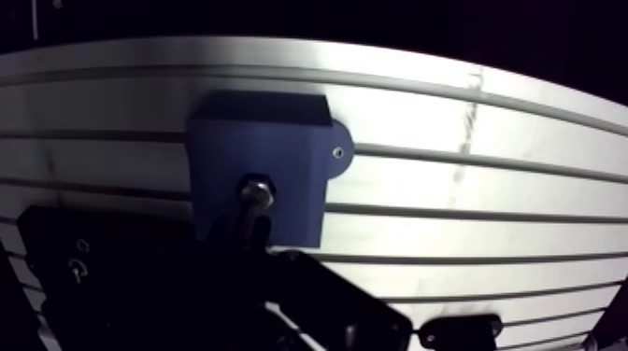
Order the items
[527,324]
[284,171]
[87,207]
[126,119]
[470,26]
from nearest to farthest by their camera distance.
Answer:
[284,171] < [470,26] < [126,119] < [87,207] < [527,324]

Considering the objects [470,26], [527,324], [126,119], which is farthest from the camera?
[527,324]

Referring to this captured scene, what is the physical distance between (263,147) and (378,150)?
0.355ft

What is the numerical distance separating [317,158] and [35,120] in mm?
249

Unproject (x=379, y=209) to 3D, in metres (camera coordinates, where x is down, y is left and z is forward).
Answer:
(0.019, -0.055, 0.281)

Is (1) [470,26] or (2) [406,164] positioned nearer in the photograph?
(1) [470,26]

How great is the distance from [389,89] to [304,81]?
0.192ft

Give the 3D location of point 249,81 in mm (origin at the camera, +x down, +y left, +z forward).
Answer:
(-70, 41, 232)

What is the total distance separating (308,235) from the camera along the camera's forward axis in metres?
0.202

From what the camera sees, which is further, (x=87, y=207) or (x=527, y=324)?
(x=527, y=324)

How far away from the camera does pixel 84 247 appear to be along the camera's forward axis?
289 mm

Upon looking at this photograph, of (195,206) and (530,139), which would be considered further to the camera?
(530,139)

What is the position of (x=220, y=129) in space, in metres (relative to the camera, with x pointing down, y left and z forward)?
(-0.028, 0.045, 0.174)

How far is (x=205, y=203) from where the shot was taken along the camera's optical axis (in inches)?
7.61

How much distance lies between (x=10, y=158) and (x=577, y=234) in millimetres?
572

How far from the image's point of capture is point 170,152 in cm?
25.5

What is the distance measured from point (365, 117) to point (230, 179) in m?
0.108

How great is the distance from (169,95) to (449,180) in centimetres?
21.9

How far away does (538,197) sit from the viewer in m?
0.275

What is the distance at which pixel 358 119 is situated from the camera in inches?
9.63

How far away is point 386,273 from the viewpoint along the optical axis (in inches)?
12.20

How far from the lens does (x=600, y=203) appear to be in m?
0.279

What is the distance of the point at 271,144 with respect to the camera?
0.585 feet
